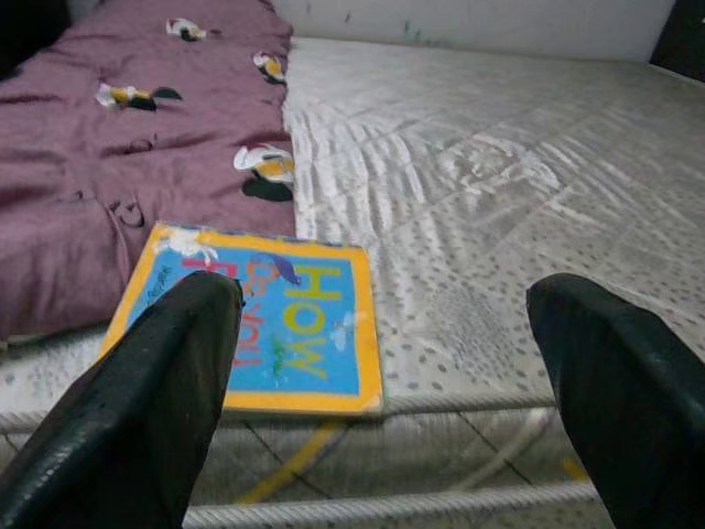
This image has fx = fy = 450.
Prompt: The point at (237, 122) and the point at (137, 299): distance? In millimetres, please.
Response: 390 mm.

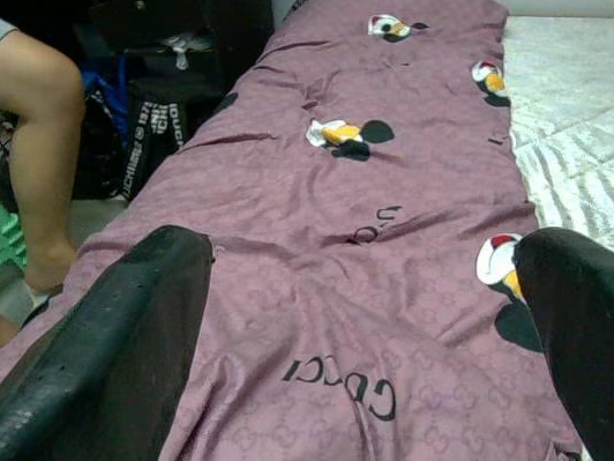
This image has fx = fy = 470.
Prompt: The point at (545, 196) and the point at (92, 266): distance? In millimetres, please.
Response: 525 mm.

